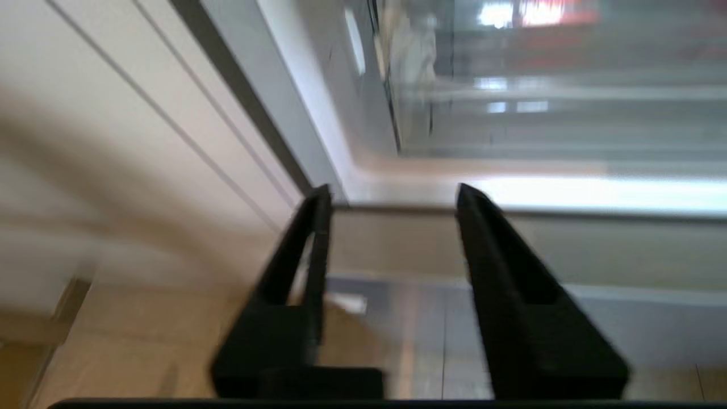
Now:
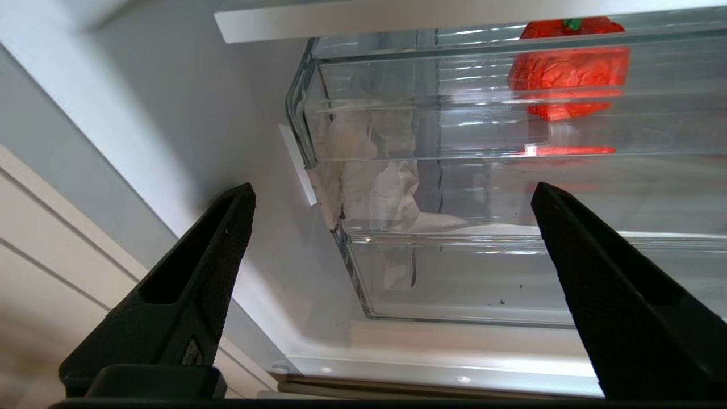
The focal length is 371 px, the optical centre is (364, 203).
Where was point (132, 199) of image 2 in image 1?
[277, 55]
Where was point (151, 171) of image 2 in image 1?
[288, 37]
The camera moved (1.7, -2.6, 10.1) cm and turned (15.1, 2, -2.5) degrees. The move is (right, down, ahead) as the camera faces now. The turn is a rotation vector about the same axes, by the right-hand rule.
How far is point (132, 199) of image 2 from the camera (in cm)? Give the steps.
Match in image 1: (277, 55)
Lens distortion: small
Without the rotation = (277, 55) rotated by (-15.1, -2, 2.5) degrees = (274, 155)
Shift in x = 274 - 132 = 142 px
Pixels from centre = 274 - 364 = -90 px
Depth = (focal length * move right - pixels from centre * move ahead) / shift = (371 * 1.7 - (-90) * 10.1) / 142 = (630.7 - (-909)) / 142 = 1539.7 / 142 = 10.8 cm
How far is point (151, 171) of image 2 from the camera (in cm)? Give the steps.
Match in image 1: (288, 37)
Lens distortion: small
Without the rotation = (288, 37) rotated by (-15.1, -2, 2.5) degrees = (286, 140)
Shift in x = 286 - 151 = 135 px
Pixels from centre = 286 - 364 = -78 px
Depth = (focal length * move right - pixels from centre * move ahead) / shift = (371 * 1.7 - (-78) * 10.1) / 135 = (630.7 - (-787.8)) / 135 = 1418.5 / 135 = 10.5 cm
